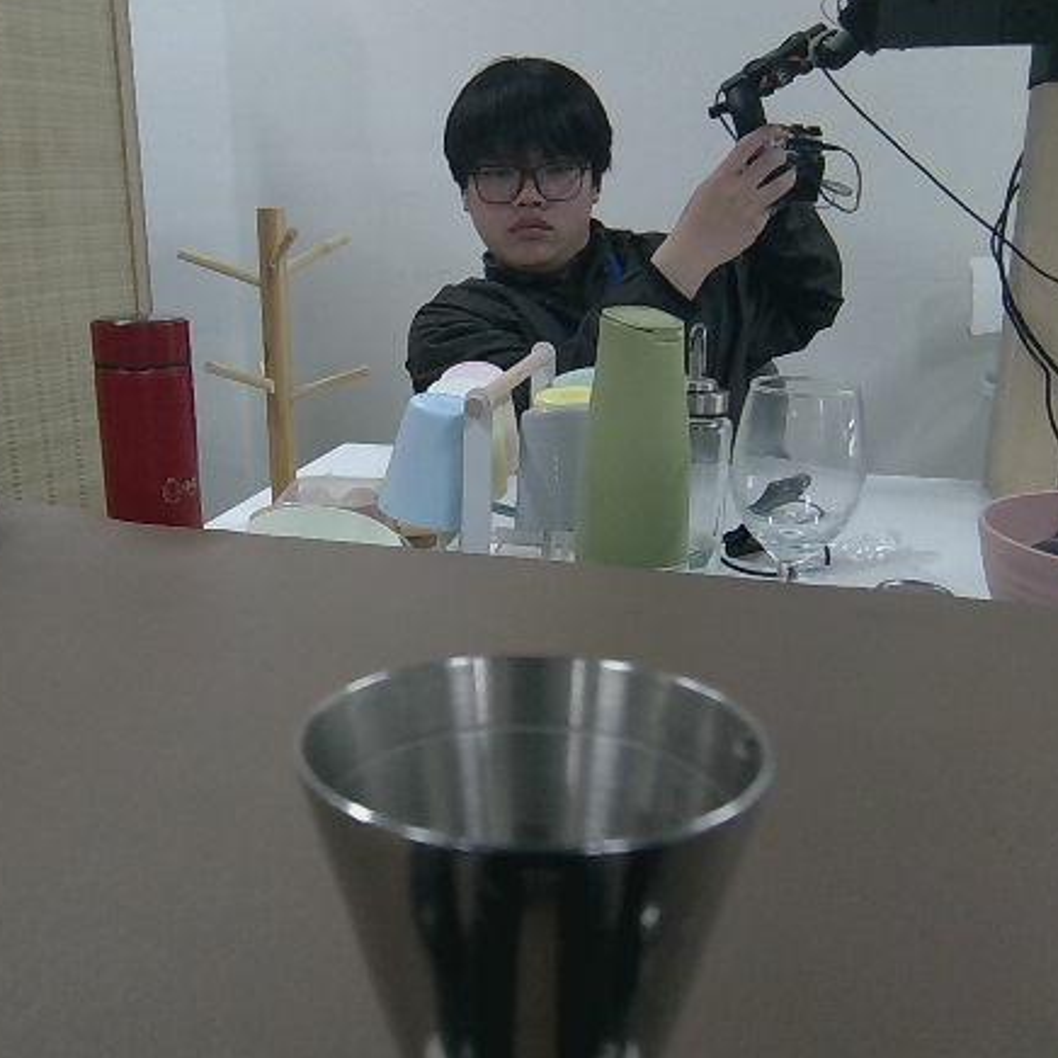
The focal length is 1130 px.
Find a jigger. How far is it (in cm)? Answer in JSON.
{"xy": [535, 818], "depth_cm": 20.7}
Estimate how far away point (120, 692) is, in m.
0.478
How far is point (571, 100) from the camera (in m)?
1.249
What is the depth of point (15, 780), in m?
0.407
